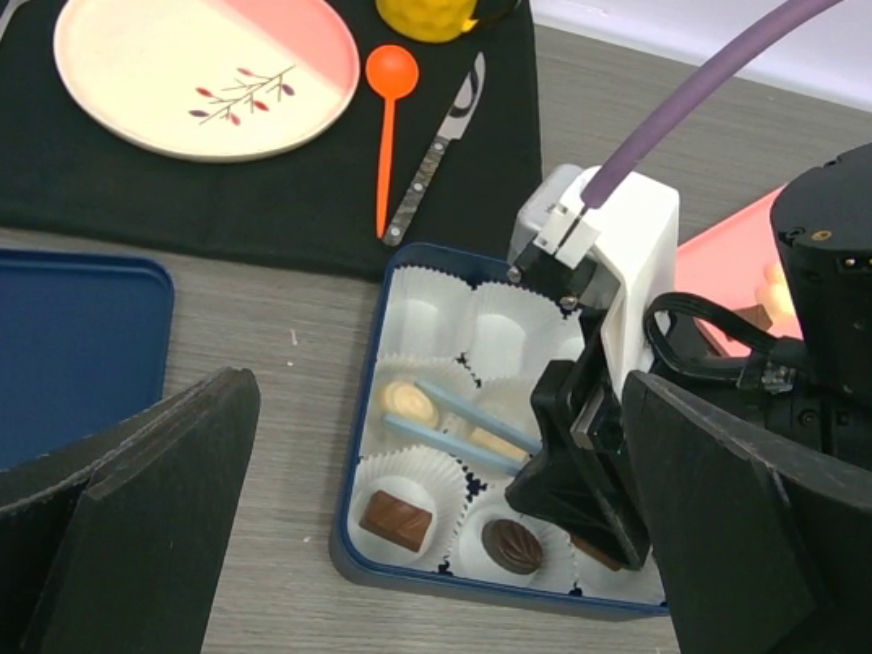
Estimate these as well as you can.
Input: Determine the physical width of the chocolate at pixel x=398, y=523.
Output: Around 2.0 cm
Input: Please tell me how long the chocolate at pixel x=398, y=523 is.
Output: Around 3.2 cm
